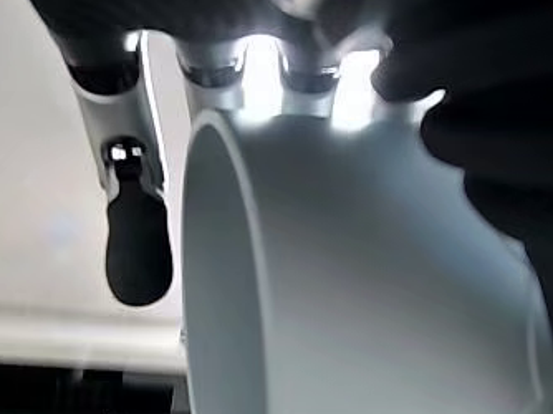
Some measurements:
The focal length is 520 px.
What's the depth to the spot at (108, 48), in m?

Approximately 0.103 meters.

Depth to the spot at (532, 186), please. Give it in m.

0.070 meters.

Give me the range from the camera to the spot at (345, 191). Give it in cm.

Roughly 9.2 centimeters.

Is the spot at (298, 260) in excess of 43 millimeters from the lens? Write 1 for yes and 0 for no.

1

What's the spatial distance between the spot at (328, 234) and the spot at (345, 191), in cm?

Roughly 0.9 centimeters in a straight line.

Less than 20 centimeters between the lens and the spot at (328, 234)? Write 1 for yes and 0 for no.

1

